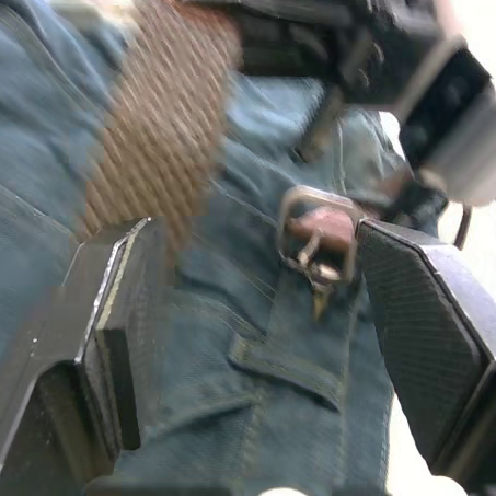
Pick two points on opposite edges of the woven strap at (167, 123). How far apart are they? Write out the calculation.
Actual size ~ 3.1 cm
Endpoints: (112, 109), (219, 137)
Size in the image = sqrt((219 - 112)**2 + (137 - 109)**2) = 111 px
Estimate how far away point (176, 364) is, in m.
0.189
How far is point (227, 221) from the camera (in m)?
0.252
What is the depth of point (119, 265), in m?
0.067
